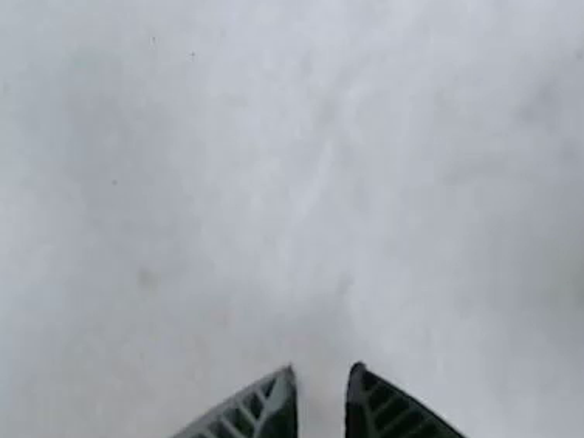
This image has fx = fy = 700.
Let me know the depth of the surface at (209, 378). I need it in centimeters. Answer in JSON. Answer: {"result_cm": 16.6}
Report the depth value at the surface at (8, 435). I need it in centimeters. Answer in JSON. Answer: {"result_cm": 17.7}
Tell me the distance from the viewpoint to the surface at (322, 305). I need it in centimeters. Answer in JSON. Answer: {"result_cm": 16.3}
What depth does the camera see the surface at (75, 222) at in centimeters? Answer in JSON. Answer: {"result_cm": 18.9}
